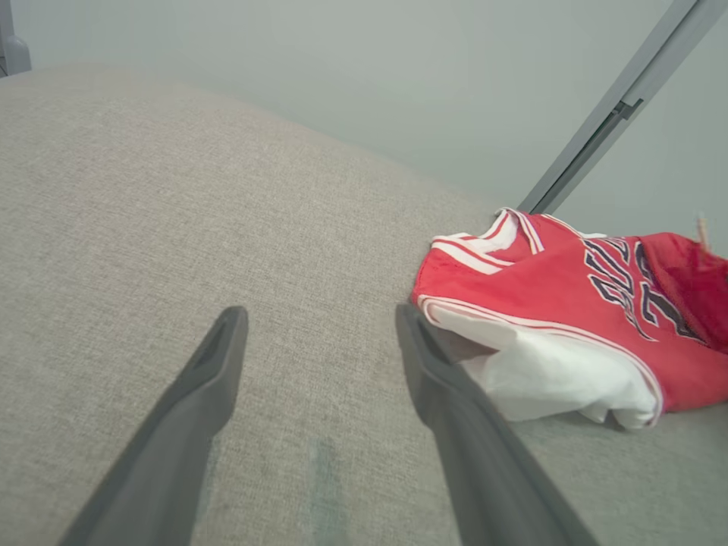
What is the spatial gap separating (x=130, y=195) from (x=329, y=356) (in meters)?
0.148

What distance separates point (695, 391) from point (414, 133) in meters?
0.547

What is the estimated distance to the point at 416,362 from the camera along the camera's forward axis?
0.283ft

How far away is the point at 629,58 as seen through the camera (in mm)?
591

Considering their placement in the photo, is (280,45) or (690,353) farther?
(280,45)

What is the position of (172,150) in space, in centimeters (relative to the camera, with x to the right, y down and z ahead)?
(-13.4, -8.6, 25.3)

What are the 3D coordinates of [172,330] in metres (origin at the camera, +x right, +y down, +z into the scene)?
(-0.083, 0.025, 0.154)

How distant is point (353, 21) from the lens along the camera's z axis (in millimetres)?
572

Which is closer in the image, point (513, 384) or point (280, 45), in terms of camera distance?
point (513, 384)

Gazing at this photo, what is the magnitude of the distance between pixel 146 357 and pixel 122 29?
68.7 cm

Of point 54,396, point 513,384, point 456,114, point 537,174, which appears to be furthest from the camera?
point 537,174

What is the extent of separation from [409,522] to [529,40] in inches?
26.09

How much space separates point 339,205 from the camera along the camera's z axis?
27.5 cm

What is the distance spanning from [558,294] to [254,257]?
7.56 inches

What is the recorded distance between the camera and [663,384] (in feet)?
0.746

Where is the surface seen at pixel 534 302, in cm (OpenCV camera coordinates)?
(10.3, 1.9, 23.5)

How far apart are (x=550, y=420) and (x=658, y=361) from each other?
0.332ft

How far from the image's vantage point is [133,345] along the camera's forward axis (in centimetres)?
14.3

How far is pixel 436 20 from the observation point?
56.9 cm

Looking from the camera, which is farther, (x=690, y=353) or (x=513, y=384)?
(x=690, y=353)

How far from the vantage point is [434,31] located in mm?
577

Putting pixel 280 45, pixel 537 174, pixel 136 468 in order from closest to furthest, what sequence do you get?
pixel 136 468 < pixel 280 45 < pixel 537 174

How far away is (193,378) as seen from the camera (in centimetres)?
7.4
